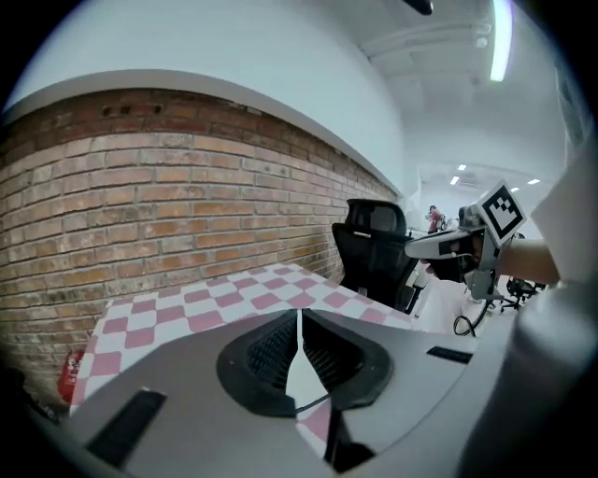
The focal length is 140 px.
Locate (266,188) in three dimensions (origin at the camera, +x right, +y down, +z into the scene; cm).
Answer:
(-13.8, -23.1, 58.7)

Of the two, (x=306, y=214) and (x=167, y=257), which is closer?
(x=167, y=257)

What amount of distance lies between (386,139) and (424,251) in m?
1.683

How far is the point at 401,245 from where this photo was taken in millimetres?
535

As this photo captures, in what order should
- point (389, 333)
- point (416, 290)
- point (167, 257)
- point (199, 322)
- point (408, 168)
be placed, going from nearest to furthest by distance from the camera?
point (389, 333) < point (199, 322) < point (167, 257) < point (416, 290) < point (408, 168)

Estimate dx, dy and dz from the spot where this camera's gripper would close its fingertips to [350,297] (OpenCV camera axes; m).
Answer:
(0.171, 0.141, 0.338)

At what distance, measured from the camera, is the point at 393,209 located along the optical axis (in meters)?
0.554

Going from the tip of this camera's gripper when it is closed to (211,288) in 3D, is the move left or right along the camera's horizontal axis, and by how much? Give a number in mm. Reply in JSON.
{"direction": "left", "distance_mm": 313}

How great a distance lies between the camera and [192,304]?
0.344m

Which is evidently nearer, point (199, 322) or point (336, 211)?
point (199, 322)

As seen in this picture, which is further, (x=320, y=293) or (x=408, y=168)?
(x=408, y=168)

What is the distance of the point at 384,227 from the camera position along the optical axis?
602mm

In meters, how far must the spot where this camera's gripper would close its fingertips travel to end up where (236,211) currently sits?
0.510

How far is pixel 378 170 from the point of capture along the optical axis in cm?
110.4

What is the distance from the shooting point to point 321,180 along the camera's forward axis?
81.4 cm

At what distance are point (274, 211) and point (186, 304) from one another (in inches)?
19.61

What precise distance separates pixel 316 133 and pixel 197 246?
745 mm

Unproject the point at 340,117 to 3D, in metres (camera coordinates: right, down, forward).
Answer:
(0.236, -0.696, 0.624)

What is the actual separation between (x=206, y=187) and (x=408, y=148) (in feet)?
10.571

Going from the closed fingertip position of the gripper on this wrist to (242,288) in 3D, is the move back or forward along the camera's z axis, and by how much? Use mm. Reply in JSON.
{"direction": "forward", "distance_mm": 353}

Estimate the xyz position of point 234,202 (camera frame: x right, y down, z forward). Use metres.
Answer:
(-0.245, -0.150, 0.508)

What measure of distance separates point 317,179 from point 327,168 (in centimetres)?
13.2

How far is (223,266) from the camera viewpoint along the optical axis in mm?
524

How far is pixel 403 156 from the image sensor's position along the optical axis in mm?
1840

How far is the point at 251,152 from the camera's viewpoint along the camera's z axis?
0.504 metres

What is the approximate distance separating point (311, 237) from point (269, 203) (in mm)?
349

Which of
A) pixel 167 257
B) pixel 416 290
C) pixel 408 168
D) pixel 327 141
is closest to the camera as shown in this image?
pixel 167 257
